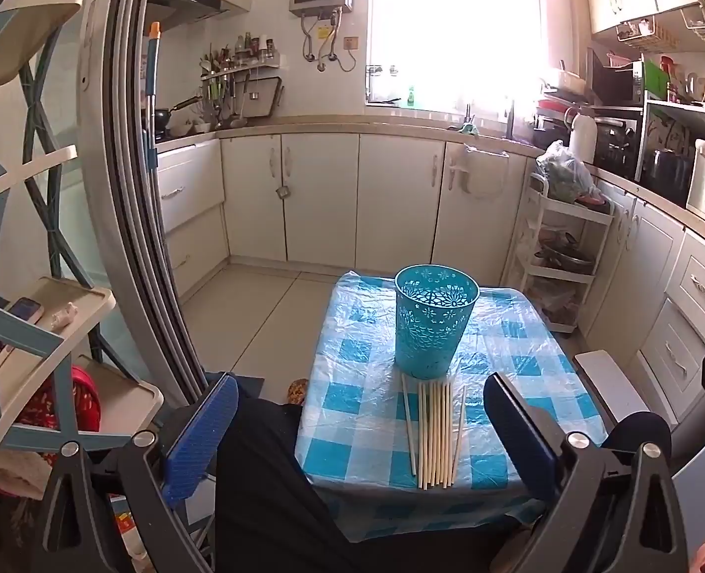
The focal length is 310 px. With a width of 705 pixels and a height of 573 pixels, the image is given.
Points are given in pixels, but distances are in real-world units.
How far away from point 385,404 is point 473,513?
241 mm

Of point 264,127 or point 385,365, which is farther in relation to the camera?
point 264,127

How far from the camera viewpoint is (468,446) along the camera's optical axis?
0.366m

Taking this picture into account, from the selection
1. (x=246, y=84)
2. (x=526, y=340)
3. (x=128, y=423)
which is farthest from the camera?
(x=246, y=84)

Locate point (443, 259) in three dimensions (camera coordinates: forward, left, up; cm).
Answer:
(140.4, -43.2, 12.9)

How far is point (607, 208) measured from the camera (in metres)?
0.870

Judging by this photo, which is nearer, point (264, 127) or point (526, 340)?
point (526, 340)

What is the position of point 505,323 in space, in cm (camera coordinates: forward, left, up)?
(61.6, -33.8, -8.2)

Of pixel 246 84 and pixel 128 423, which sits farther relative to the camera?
pixel 246 84

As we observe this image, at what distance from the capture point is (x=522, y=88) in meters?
1.339

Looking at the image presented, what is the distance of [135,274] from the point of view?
35.6 cm

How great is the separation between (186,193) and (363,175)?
79.1 centimetres

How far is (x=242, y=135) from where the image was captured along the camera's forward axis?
127.9 centimetres

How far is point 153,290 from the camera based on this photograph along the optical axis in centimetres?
38.0

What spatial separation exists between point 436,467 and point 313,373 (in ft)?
0.818

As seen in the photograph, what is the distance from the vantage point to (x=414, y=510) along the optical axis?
345 millimetres

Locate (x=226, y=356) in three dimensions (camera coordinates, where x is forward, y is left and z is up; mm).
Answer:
(1096, 492, -272)

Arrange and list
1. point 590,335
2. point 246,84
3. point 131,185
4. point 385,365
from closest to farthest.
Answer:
point 131,185
point 385,365
point 590,335
point 246,84

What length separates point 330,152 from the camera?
4.132 ft

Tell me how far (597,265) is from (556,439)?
1.353m

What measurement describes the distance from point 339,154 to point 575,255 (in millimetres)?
1103

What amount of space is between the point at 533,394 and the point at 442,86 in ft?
5.650

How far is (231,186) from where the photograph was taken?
1428 millimetres
